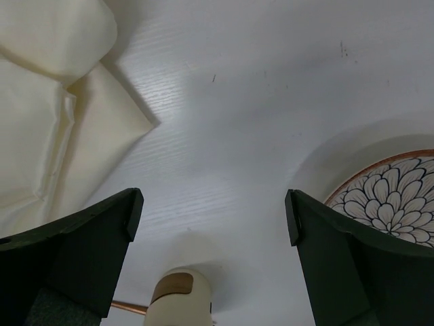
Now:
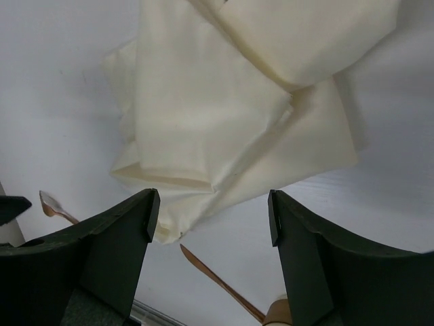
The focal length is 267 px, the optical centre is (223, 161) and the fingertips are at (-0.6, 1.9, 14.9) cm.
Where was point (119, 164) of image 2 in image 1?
out of view
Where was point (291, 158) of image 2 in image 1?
[99, 139]
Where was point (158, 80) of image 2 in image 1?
out of view
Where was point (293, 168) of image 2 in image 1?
[108, 145]
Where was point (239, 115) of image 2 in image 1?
[29, 113]
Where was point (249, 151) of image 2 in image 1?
[55, 144]
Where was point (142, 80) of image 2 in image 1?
out of view
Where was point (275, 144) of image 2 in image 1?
[80, 132]
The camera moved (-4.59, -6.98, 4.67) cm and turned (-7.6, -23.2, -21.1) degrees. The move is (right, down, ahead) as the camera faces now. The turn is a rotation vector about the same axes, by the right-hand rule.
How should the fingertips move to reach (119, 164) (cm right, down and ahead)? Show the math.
Match in image 1: out of view, so can't triangulate
Estimated depth ≈ 30.4 cm
Right of the camera = (x − centre x) × depth / focal length = (119 − 223) × 30.4 / 267 = -11.8 cm
Down from the camera = (y − centre y) × depth / focal length = (164 − 161) × 30.4 / 267 = 0.3 cm
From the fingertips = (right, down, depth) − fingertips = (-11.8, 0.3, 30.4) − (-0.6, 1.9, 14.9) = (-11.2, -1.6, 15.5) cm
Would the fingertips close on that exact spot? no
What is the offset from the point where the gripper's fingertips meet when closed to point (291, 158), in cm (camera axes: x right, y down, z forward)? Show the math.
Match in image 1: (99, 139)
Lens distortion: small
With the camera's turn undone = (99, 139) rotated by (7.6, 23.2, 21.1) degrees = (232, 85)
Parallax in y = 85 − 158 = -73 px
Pixels from centre = 85 − 161 = -76 px
Depth = (focal length × move down − pixels from centre × move ahead) / parallax = (267 × (-6.98) − (-76) × 4.67) / (-73) = (-1863.66 − (-354.92)) / (-73) = -1508.74 / (-73) = 20.7 cm
Right of the camera = (x − centre x) × depth / focal length = (291 − 223) × 20.7 / 267 = 5.3 cm
Down from the camera = (y − centre y) × depth / focal length = (158 − 161) × 20.7 / 267 = -0.2 cm
From the fingertips = (right, down, depth) − fingertips = (5.3, -0.2, 20.7) − (-0.6, 1.9, 14.9) = (5.9, -2.1, 5.8) cm
Would the fingertips close on that exact spot? no
